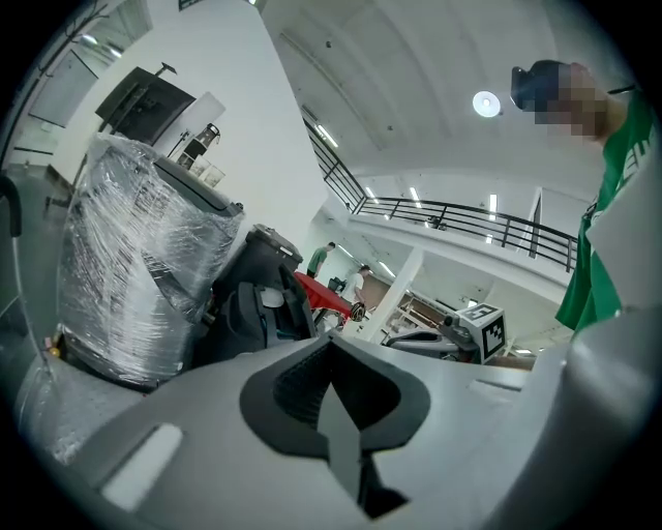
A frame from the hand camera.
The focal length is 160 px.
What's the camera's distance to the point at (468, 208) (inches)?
About 99.8 in
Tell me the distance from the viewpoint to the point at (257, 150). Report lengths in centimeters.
About 153.8 cm
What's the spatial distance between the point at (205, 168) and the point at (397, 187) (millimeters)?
About 6796 mm
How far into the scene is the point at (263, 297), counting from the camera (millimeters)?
About 895 mm
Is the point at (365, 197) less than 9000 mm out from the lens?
Yes
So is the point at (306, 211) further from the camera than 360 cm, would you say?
No
